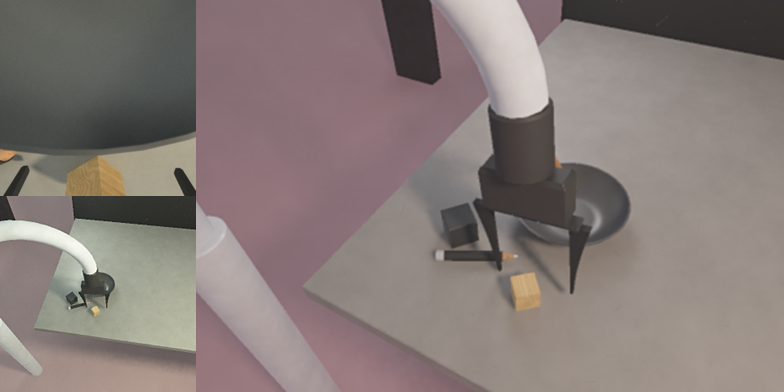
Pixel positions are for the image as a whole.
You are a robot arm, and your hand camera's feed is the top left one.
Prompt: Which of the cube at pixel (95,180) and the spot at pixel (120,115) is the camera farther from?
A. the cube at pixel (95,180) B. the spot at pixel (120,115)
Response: A

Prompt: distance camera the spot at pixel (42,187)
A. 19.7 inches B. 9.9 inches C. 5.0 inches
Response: C

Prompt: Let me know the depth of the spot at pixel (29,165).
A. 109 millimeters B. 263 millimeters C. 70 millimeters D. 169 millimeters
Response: A

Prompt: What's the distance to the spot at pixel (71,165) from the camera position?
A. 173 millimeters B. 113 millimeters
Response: B

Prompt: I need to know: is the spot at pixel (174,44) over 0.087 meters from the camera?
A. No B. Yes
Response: A

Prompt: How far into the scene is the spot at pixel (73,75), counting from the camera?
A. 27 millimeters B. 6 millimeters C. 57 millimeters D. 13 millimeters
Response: C

